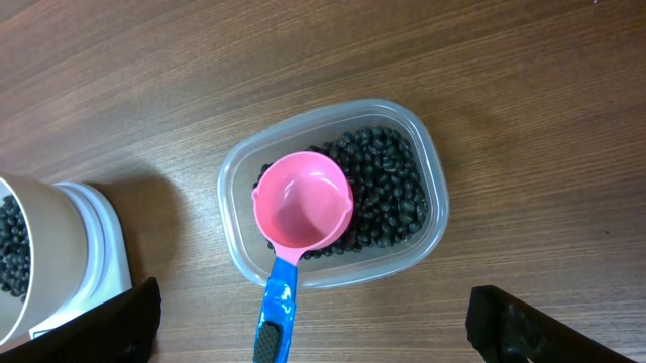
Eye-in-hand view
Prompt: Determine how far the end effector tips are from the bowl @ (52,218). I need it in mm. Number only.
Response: 315

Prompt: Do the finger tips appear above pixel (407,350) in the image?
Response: yes

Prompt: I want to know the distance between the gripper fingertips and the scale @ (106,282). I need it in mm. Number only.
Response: 347

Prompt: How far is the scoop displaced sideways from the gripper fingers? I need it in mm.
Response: 14 to the left

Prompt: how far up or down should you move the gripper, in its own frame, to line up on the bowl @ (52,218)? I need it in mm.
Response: 83 down

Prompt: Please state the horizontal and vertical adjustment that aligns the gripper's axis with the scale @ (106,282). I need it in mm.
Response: 229 to the left and 172 down

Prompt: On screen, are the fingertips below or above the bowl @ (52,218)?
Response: below

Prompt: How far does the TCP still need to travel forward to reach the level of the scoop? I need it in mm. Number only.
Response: 162

